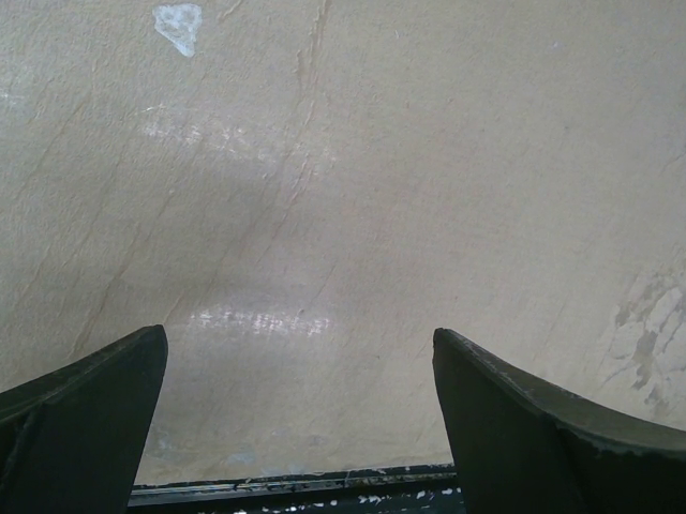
Between the surface at (x=669, y=475) and the surface at (x=626, y=270), what's the distance?
Answer: 31.2 centimeters
Which is the more faraway one, the surface at (x=0, y=406) or the surface at (x=547, y=167)?
Answer: the surface at (x=547, y=167)
camera to the surface at (x=669, y=475) longer than camera to the surface at (x=318, y=92)?
Answer: no
